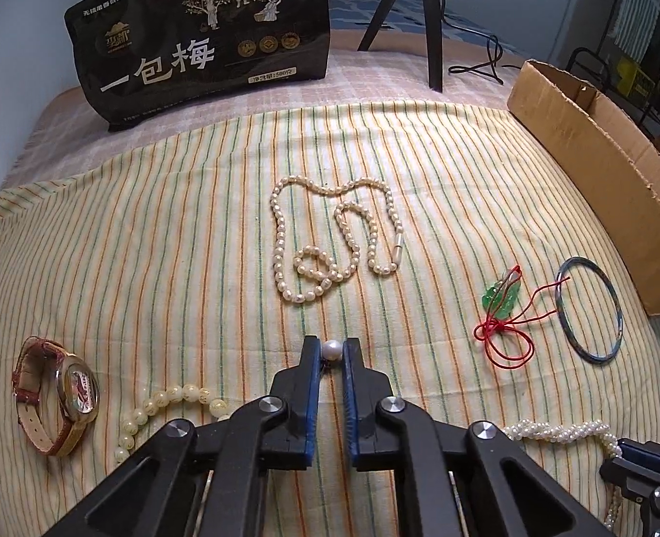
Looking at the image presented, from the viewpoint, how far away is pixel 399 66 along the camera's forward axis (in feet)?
0.939

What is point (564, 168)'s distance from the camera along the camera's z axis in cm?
19.6

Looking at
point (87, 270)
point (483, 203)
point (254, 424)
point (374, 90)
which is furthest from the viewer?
point (374, 90)

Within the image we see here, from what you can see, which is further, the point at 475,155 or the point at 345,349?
the point at 475,155

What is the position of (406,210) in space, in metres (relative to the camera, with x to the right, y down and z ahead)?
(0.044, -0.033, 0.165)

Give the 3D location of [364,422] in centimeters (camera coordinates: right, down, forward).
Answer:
(0.9, 4.2, 7.5)

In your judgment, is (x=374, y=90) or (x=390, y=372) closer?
(x=390, y=372)

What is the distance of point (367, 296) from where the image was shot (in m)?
0.138

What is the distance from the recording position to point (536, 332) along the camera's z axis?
0.418 ft

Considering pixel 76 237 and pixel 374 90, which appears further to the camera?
pixel 374 90

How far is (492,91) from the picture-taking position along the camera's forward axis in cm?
27.5

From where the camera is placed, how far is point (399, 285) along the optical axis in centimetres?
14.1

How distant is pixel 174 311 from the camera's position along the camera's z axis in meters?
0.130

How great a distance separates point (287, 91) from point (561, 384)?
11.84 inches

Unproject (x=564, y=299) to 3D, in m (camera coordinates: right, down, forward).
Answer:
(0.140, 0.018, 0.138)

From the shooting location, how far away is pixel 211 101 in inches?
9.13

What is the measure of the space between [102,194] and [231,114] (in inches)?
4.78

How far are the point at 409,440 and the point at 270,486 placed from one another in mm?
68

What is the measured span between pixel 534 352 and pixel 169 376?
0.177 m

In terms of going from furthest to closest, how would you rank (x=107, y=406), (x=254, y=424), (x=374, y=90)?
(x=374, y=90)
(x=107, y=406)
(x=254, y=424)

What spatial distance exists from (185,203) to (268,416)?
138mm

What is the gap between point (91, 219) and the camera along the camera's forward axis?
155 millimetres

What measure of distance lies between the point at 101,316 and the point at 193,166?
0.113m
